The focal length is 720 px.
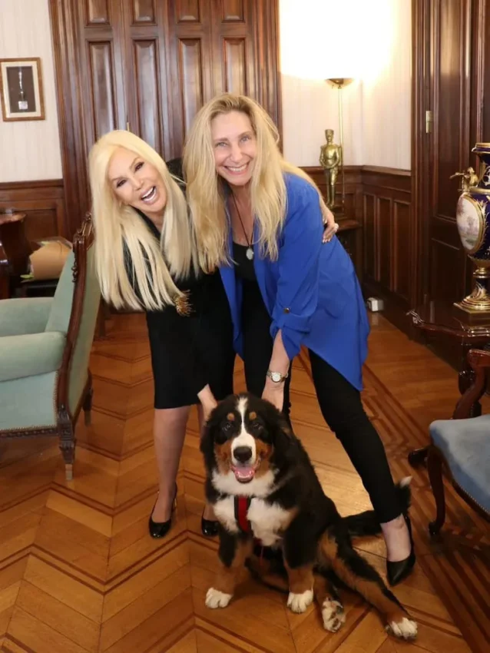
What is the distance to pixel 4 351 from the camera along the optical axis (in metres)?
2.62

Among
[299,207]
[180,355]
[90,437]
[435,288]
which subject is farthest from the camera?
[435,288]

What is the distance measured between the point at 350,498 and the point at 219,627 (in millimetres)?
779

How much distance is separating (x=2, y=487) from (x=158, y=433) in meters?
0.81

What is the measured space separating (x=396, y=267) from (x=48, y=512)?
3.02m

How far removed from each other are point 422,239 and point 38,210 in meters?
2.97

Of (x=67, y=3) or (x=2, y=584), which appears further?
(x=67, y=3)

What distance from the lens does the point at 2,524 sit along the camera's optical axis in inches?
96.1

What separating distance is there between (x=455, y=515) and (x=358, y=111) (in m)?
3.87

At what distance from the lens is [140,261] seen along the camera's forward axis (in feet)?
6.46

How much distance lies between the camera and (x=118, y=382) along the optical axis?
3893 millimetres

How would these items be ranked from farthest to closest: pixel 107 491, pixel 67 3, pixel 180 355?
1. pixel 67 3
2. pixel 107 491
3. pixel 180 355

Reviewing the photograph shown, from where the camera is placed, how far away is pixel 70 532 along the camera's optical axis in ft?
7.78

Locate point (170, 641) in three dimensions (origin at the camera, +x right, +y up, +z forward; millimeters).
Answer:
(-189, -792, 1815)

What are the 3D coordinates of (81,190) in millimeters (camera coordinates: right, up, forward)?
(-1247, 1041, 5508)

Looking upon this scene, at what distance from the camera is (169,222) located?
1948 mm

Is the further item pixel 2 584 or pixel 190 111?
pixel 190 111

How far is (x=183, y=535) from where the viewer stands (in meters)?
2.32

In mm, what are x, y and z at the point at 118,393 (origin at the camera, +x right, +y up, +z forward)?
(-650, -346, 3711)

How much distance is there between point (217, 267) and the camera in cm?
206

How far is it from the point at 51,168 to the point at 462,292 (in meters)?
3.32

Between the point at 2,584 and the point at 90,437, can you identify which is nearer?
the point at 2,584

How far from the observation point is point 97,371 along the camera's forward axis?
13.4 ft
